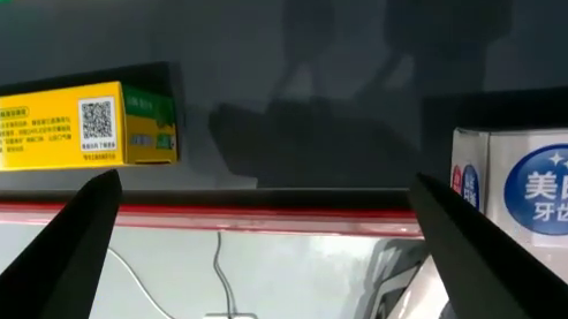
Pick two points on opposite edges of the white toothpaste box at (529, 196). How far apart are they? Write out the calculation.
Real size ~ 3.5 cm
Endpoints: (529, 130), (529, 243)
Apparent size = 243 - 130 = 113 px
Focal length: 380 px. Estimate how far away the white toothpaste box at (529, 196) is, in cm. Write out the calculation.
Distance = focal length * real size / apparent size = 380 * 3.5 / 113 = 11.8 cm
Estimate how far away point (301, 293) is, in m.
1.100
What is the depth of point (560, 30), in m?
0.138
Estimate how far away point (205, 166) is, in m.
0.193
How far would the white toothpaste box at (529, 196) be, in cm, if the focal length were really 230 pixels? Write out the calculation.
Distance = focal length * real size / apparent size = 230 * 3.5 / 113 = 7.1 cm
